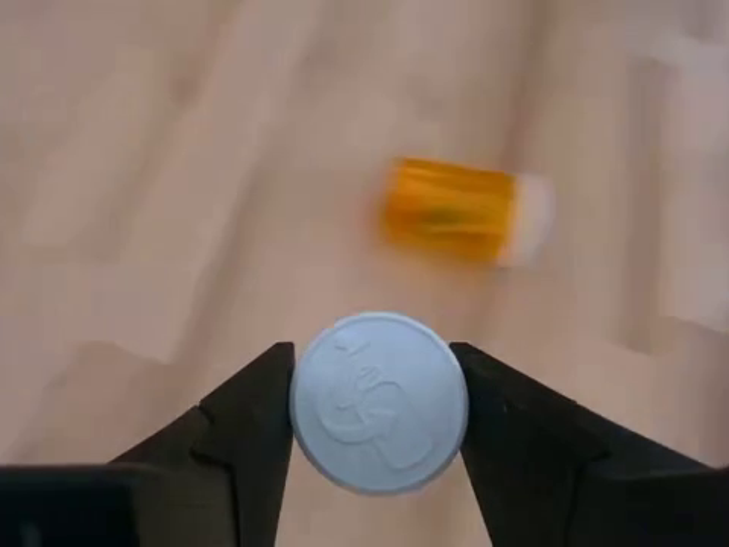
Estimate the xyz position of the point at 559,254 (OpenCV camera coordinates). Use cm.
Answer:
(10.2, -1.0, 26.7)

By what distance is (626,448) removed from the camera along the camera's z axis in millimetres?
63

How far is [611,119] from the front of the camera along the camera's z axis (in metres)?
0.304

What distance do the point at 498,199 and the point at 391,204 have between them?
50 mm

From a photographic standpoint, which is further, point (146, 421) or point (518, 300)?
point (518, 300)

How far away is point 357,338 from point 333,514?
5.65 inches

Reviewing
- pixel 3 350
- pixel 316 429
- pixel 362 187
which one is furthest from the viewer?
pixel 362 187

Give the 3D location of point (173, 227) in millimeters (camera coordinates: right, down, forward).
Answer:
(-92, -22, 233)

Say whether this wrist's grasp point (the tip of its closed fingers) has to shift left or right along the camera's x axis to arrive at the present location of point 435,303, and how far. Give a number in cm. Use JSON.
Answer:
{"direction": "right", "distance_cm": 3.1}

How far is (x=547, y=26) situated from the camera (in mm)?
321

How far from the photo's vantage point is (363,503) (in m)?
0.208

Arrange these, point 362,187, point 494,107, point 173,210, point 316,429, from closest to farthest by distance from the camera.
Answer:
point 316,429 → point 173,210 → point 362,187 → point 494,107

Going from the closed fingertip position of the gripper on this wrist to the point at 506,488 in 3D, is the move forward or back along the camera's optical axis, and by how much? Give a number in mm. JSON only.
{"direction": "back", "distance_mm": 30}

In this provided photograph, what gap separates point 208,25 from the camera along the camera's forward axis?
27.6cm

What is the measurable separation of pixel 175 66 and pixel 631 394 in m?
0.290

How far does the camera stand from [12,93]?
24.1cm

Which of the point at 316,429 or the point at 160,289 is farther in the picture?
the point at 160,289

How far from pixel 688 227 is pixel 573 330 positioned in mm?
101

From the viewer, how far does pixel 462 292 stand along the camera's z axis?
0.249m

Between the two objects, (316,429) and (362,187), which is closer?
(316,429)

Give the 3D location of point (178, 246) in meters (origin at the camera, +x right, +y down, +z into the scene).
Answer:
(-0.089, -0.013, 0.230)

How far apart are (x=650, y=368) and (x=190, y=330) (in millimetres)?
225

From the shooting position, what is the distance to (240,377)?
0.084m

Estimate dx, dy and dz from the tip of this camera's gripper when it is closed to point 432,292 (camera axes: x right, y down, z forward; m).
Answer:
(0.030, -0.010, 0.137)

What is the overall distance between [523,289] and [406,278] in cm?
6.1

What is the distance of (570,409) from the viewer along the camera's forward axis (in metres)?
0.075

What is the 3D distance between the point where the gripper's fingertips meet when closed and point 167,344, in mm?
139
